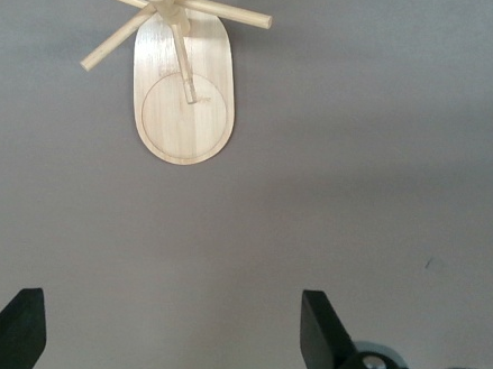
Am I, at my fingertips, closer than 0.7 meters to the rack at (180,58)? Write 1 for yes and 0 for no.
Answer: 1
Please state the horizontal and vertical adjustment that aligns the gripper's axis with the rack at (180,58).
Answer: left 0.010 meters / up 0.132 meters
